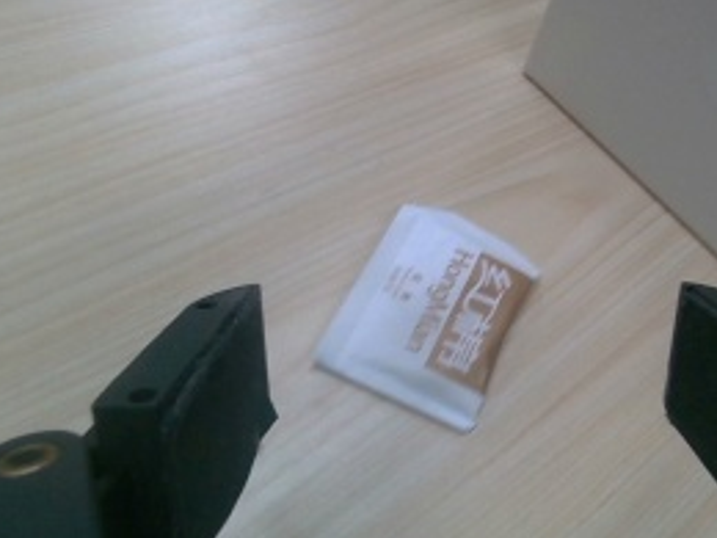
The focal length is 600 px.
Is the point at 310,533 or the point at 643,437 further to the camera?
the point at 643,437

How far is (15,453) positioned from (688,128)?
0.688 ft

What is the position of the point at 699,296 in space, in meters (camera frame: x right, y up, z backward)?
(0.052, -0.004, -0.087)

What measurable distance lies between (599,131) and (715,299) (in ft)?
0.530

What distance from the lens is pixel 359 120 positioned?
22.5cm

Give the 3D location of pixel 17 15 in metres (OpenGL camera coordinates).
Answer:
(-0.125, 0.093, -0.233)

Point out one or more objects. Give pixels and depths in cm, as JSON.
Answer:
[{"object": "brown printed panel", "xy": [481, 324], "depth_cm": 18.0}]

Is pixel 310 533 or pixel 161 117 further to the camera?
pixel 161 117

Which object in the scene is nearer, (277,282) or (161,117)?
(277,282)

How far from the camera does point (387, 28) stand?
0.256 meters

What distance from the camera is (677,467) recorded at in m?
0.166

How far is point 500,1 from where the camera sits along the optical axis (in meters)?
0.277

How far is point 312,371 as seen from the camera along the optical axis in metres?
0.171

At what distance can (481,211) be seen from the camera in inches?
8.22

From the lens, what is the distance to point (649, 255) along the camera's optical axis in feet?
0.678

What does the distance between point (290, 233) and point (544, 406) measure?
0.095 m

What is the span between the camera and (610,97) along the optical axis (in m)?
0.218

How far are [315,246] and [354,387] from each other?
48 millimetres
